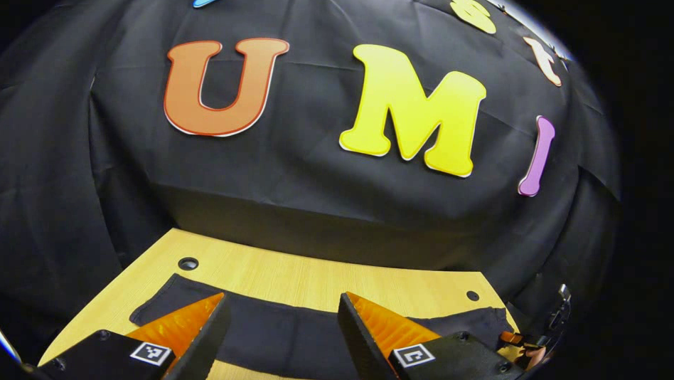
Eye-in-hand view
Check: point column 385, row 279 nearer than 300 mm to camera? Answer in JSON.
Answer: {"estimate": false}
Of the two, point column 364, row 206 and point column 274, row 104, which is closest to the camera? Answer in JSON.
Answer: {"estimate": "point column 274, row 104"}
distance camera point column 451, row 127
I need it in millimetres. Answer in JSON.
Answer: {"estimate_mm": 477}
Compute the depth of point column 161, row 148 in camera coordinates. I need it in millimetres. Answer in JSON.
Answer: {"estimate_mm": 444}
